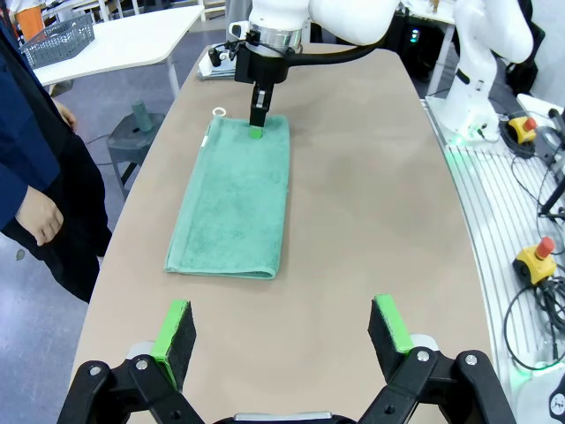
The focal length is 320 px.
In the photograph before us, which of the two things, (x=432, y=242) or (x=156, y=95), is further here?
(x=156, y=95)

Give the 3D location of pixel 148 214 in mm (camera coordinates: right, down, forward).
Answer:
(-226, -6, 514)

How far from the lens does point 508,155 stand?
2.640 feet

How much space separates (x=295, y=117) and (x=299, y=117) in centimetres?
1.0

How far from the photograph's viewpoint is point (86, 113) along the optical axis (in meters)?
2.222

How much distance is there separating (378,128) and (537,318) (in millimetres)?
550

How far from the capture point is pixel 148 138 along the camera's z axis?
4.387 feet

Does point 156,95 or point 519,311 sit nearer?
point 519,311

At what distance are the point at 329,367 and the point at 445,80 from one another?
8.373ft

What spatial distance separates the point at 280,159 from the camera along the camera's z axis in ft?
1.894

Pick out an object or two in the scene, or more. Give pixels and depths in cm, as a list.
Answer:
- basket (57, 40): 91.9 cm

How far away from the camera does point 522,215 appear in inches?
26.42

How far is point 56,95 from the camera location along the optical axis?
2485 millimetres

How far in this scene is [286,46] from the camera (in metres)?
0.449

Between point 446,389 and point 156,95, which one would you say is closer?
point 446,389

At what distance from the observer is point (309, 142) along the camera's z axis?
608 millimetres

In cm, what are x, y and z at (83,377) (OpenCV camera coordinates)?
(-6.1, 4.9, 7.7)

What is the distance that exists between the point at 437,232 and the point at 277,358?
319mm
